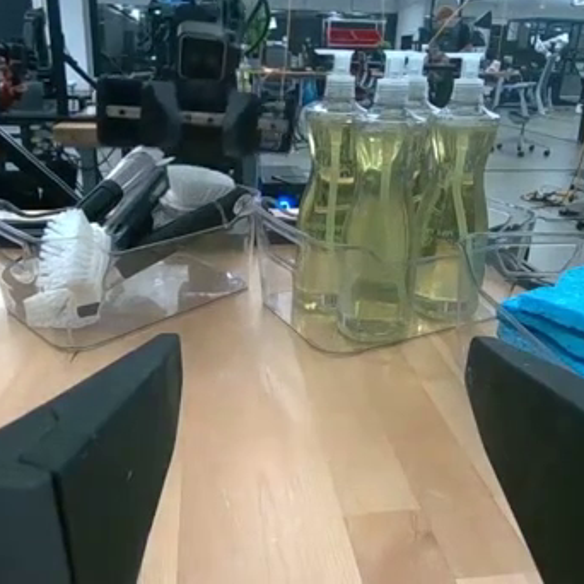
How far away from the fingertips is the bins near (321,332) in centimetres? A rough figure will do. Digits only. 40
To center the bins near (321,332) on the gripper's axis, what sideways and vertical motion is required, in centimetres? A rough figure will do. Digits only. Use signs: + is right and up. [3, -17]
